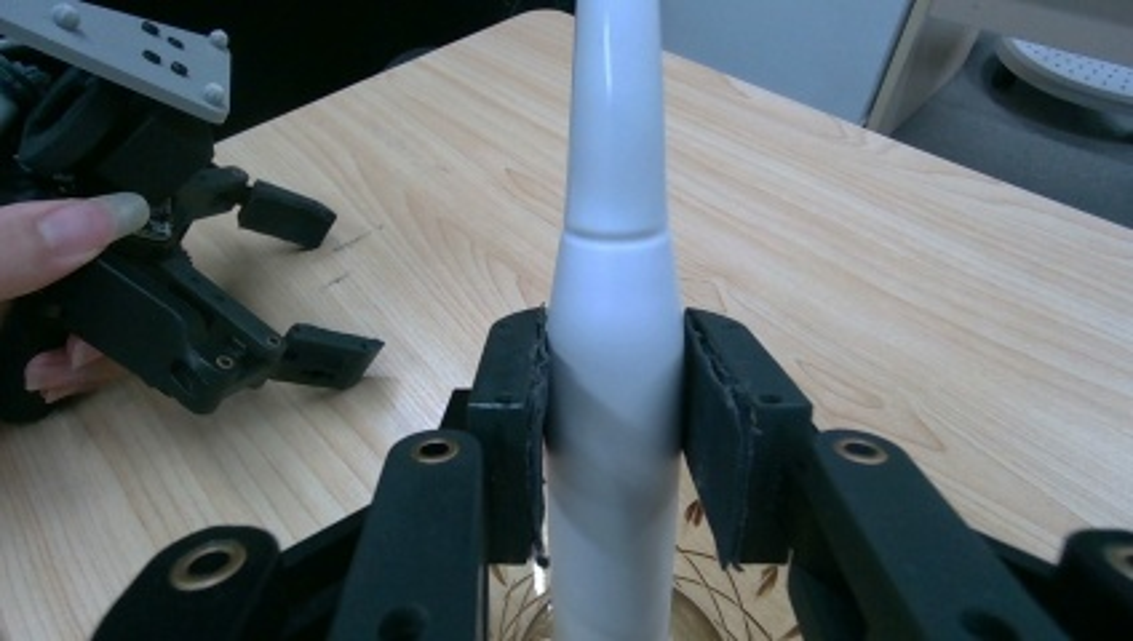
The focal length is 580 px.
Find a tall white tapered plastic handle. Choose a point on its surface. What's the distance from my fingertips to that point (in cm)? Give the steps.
Where the fingertips would meet: pixel (611, 353), depth ≈ 11.2 cm
Tall white tapered plastic handle: pixel (615, 300), depth ≈ 8.5 cm
Ahead = object depth − fingertip depth = 8.5 − 11.2 = -2.7 cm
Right of the fingertips ≈ -0.2 cm
Down from the fingertips ≈ -0.9 cm
Straight-line distance = √(ahead² + right² + down²) = √((-2.7)² + (-0.2)² + (-0.9)²) = 2.9 cm
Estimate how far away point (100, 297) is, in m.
0.177
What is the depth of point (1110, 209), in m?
1.193
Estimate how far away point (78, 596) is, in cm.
19.0
